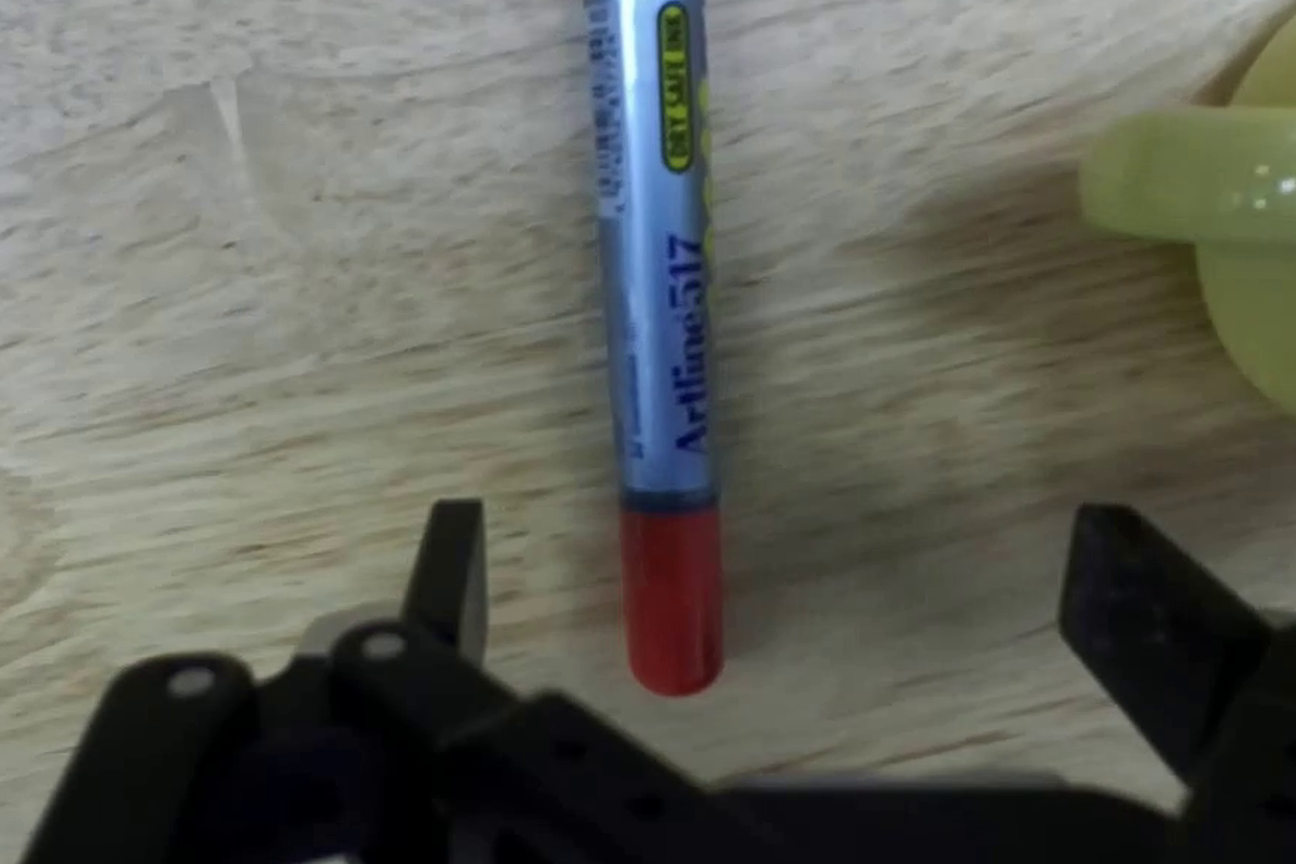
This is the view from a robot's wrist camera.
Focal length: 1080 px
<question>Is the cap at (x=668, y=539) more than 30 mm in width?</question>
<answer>no</answer>
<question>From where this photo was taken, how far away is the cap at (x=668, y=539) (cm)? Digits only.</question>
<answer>18.3</answer>
